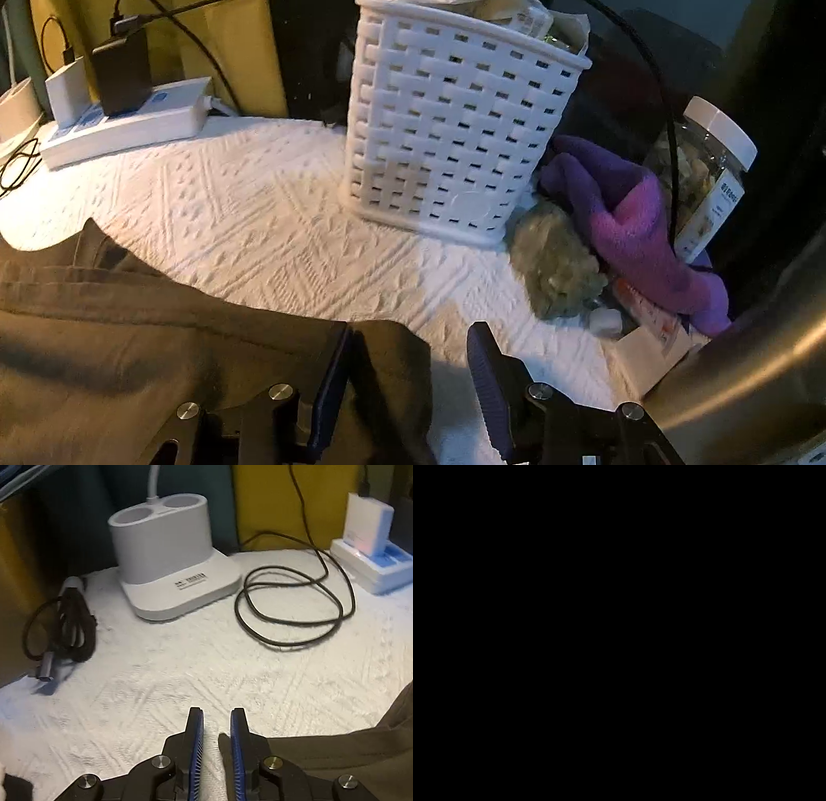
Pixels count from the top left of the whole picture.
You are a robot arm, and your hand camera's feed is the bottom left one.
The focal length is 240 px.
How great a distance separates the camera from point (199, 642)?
172mm

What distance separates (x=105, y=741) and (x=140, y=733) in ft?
0.077

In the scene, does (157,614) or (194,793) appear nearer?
(194,793)

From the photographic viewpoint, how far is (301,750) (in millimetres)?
107

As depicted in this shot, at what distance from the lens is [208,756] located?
0.377ft

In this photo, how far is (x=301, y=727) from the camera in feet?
0.393

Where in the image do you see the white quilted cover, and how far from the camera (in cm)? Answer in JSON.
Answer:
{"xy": [148, 685], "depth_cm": 15.0}

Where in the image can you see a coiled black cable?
(293,606)

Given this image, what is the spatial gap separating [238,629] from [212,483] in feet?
0.478

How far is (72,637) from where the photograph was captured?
0.173m

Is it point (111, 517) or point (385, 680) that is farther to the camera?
point (111, 517)

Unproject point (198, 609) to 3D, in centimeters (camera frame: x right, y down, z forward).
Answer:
(-0.6, -1.9, 19.5)

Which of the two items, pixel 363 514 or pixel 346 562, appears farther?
pixel 346 562

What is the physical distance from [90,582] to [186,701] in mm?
190

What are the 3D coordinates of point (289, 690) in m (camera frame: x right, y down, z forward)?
(0.050, 0.034, 0.137)

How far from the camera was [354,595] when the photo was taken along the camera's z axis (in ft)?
0.635

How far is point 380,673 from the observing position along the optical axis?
0.135 m

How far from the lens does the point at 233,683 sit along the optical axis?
0.476 feet

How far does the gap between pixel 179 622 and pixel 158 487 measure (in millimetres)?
133
